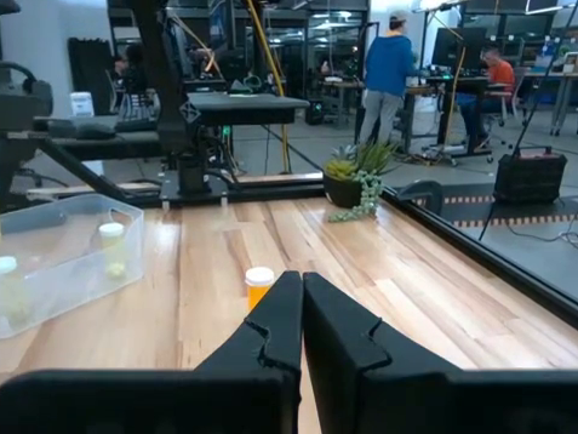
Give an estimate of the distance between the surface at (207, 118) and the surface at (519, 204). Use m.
About 3.15 m.
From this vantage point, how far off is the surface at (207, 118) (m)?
About 1.14 m.
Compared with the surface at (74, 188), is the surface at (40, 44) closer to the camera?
Nope.
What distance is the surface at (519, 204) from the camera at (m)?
About 3.40 m.
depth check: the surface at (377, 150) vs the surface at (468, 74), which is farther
The surface at (468, 74).
